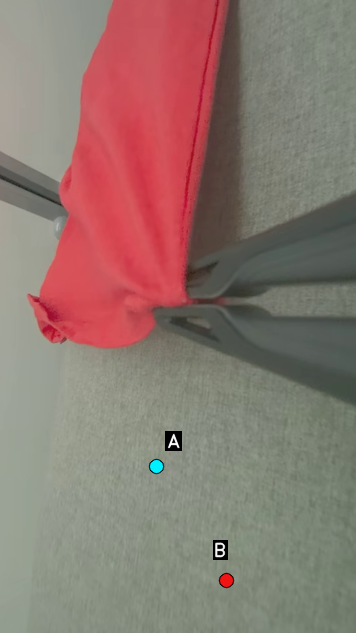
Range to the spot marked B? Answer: about 14.4cm
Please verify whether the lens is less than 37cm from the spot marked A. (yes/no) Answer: yes
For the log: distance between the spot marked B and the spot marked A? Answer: about 5.2cm
